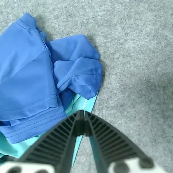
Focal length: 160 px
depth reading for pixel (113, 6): 211 millimeters
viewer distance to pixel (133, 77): 188 millimeters
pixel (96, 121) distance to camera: 115 millimeters
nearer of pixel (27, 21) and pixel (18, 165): pixel (18, 165)
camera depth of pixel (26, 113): 172 millimeters
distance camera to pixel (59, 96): 171 millimeters
